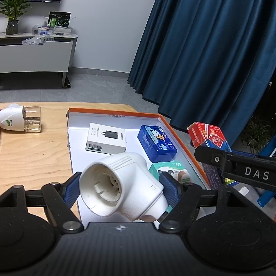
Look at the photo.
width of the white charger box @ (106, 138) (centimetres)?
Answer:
7.4cm.
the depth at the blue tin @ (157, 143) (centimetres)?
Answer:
34.0cm.
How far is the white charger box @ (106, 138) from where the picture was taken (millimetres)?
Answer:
319mm.
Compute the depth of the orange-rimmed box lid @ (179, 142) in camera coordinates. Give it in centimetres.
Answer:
35.3cm.
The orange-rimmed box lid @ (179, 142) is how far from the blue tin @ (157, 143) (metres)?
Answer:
0.053m.
